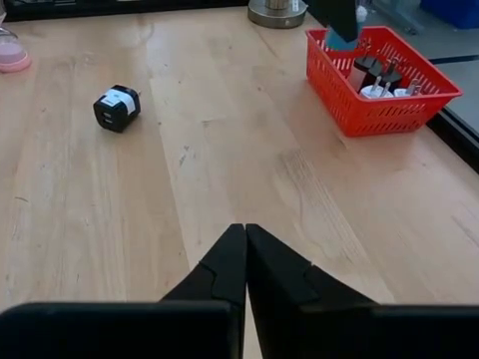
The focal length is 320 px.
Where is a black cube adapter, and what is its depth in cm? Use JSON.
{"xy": [116, 108], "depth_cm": 32.4}
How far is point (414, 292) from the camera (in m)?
0.24
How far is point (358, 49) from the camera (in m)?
0.41
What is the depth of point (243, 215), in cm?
27.8
